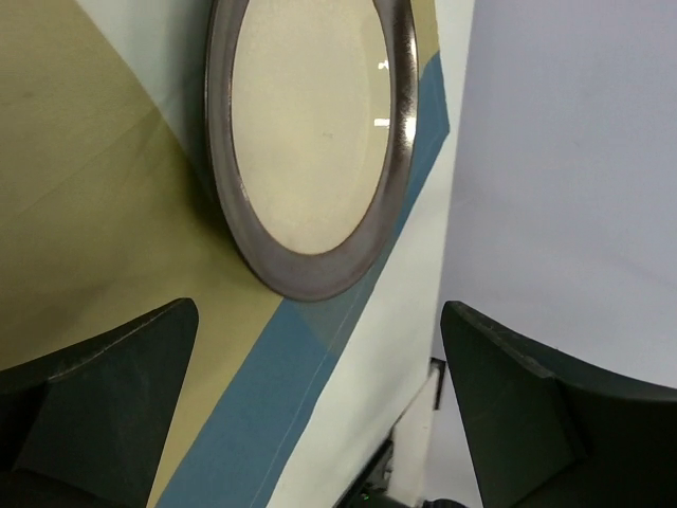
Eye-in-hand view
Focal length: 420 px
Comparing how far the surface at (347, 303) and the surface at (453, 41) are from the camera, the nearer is the surface at (347, 303).
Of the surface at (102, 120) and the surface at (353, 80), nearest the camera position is the surface at (102, 120).
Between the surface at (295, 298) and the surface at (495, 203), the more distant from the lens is the surface at (495, 203).
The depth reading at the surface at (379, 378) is 0.432 meters.
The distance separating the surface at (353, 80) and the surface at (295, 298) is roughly 0.145 meters.
